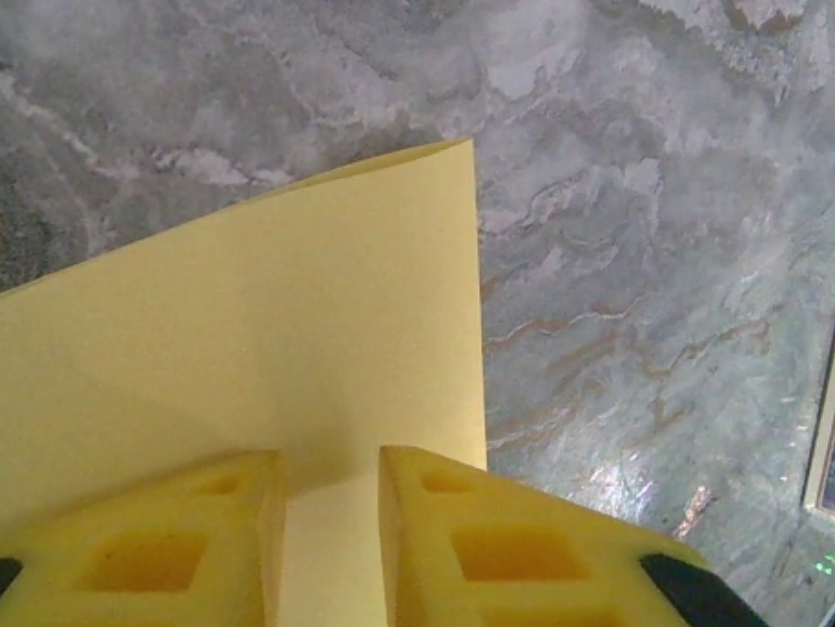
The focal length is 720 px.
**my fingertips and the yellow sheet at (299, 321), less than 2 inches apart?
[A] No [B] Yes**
[B]

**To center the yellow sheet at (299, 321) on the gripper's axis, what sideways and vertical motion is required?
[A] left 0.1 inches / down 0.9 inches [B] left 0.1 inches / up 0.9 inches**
[B]

